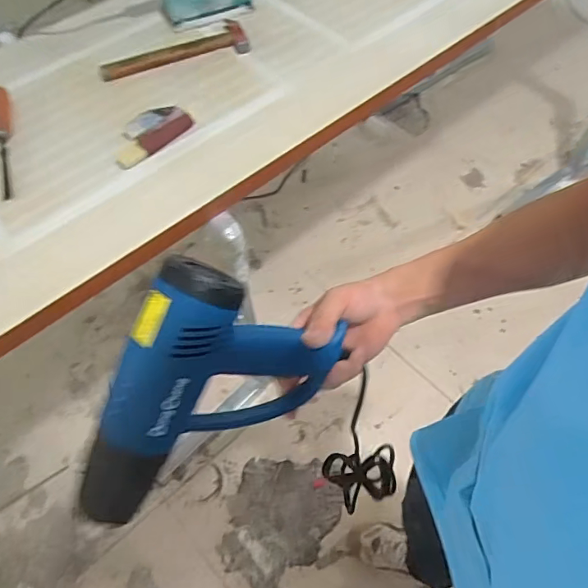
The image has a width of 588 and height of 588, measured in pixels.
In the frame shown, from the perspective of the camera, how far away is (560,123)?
197.4 cm

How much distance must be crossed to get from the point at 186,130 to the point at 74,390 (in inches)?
38.66

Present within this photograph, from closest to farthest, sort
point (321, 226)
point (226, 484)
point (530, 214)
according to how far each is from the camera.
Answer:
point (530, 214)
point (226, 484)
point (321, 226)

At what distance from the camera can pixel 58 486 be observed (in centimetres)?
132.8

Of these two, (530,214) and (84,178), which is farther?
(84,178)

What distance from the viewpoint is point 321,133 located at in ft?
2.761

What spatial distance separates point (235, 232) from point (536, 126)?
1746mm

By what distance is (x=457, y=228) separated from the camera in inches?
68.57

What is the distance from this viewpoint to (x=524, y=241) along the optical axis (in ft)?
1.508

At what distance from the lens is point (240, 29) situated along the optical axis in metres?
0.956

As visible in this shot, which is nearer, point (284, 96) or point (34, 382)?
point (284, 96)

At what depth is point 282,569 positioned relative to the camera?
121.4 cm

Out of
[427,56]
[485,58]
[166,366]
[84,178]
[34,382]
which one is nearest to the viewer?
[166,366]

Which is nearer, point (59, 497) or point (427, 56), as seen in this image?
point (427, 56)

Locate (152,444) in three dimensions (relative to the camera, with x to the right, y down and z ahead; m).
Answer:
(-0.109, 0.116, 0.371)

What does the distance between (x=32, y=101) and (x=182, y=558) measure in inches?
43.46

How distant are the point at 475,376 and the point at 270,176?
99.0 centimetres

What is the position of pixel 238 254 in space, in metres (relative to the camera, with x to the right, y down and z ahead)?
(-0.095, -0.068, 0.828)

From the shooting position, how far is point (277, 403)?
0.458 m

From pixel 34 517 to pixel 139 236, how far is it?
0.942m

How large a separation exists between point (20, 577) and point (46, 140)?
1096 millimetres

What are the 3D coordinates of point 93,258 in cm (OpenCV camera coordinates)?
(-31.8, -5.7, 76.4)

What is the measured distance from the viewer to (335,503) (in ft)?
4.239
